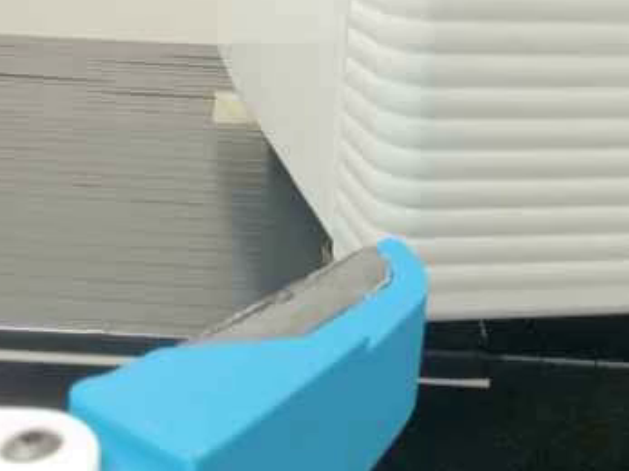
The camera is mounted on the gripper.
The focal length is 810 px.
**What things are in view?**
Blue gripper finger, ribbed white object, grey lined stack, dark surface

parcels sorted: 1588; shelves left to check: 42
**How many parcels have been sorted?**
1588 parcels

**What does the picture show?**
A blue gripper finger with a grey pad is in front of a ribbed white object and a grey, finely lined surface.

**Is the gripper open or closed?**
Can't tell; only one finger is clear

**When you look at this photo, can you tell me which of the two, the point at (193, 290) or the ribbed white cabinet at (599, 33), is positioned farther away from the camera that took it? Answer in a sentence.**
Comparing the point at (193, 290) with the ribbed white cabinet at (599, 33), the object at greater depth is the point at (193, 290).

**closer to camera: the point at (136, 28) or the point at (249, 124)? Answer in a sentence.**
Comparing the point at (136, 28) and the point at (249, 124), the smaller distance from the camera belongs to the point at (249, 124).

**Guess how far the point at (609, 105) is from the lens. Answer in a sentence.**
In camera coordinates, the point at (609, 105) has a depth of 18.9 cm.

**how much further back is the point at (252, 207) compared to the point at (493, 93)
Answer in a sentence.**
Subtracting the depth of the point at (493, 93) from that of the point at (252, 207) gives 19.3 cm.

